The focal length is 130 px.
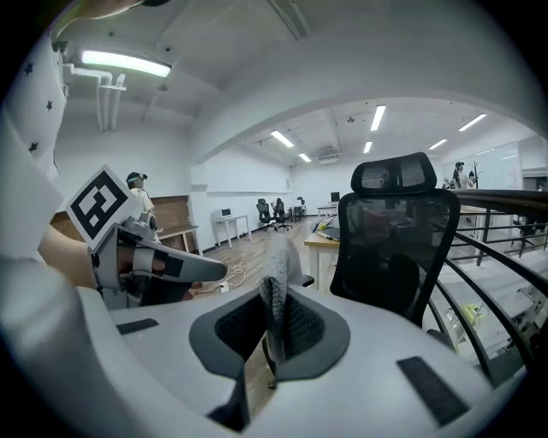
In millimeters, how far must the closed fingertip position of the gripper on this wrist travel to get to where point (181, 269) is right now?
87

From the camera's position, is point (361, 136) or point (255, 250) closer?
point (255, 250)

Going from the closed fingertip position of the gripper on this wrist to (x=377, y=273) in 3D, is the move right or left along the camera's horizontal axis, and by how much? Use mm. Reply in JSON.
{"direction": "right", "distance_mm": 426}

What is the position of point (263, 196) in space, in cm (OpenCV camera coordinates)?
(-47.2, -95.7, 503.1)

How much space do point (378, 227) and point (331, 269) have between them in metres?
1.41

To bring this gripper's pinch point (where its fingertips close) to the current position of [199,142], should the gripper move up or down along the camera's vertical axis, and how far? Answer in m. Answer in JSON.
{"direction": "up", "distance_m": 1.697}

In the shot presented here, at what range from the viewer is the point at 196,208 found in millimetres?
2733

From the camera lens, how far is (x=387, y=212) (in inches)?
16.60

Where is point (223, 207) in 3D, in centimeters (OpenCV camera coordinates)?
(-147.2, -36.8, 347.9)

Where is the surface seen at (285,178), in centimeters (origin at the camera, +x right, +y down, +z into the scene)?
(52.2, -212.4, 629.3)

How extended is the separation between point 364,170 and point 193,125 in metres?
3.52

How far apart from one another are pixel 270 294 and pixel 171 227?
9.948ft

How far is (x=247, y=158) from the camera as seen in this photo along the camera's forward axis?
4141mm

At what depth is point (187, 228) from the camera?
205.0cm

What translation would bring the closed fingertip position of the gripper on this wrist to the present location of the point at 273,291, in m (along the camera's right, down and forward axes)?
(0.006, -0.004, -0.024)

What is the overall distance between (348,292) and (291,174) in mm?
6667

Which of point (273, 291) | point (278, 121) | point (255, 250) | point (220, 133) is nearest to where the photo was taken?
point (273, 291)

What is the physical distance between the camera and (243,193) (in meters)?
4.16

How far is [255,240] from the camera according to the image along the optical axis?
3612mm

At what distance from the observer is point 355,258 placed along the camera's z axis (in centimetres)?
51.9

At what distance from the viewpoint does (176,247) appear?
7.917ft

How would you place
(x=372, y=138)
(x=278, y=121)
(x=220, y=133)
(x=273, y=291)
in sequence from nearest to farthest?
(x=273, y=291) < (x=278, y=121) < (x=220, y=133) < (x=372, y=138)

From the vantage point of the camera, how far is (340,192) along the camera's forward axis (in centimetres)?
555.1

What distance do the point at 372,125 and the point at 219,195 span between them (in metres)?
4.56

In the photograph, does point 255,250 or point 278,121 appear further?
point 255,250

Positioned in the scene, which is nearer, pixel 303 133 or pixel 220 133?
pixel 220 133

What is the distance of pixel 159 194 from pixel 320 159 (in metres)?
6.34
